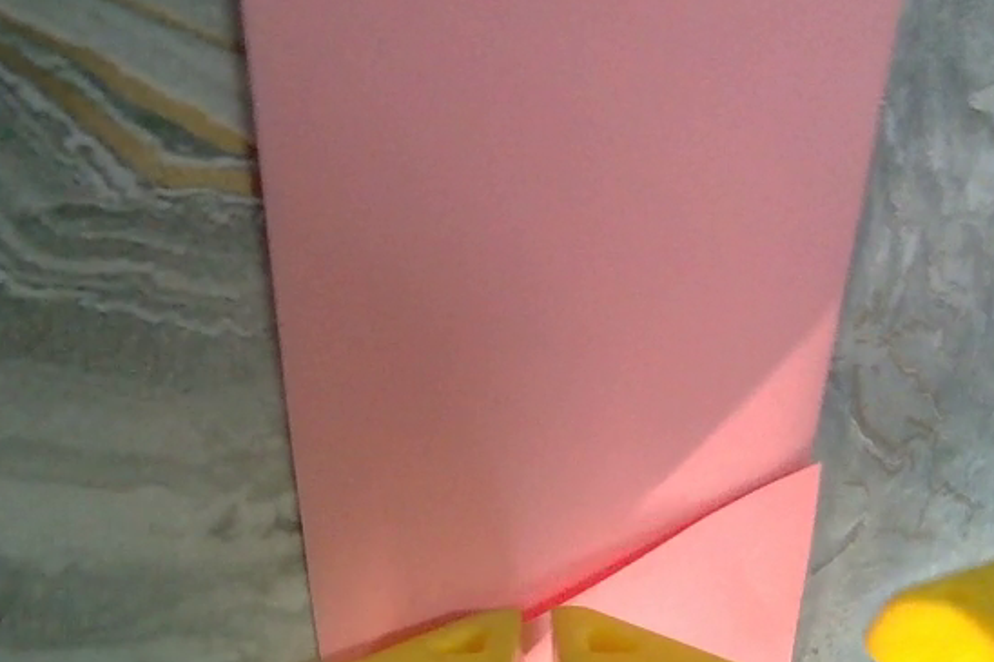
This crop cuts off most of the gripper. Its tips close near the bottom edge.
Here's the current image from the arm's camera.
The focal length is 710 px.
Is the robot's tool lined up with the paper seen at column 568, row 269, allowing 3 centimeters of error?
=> Nope
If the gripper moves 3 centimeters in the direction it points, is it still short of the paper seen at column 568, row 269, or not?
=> Nope
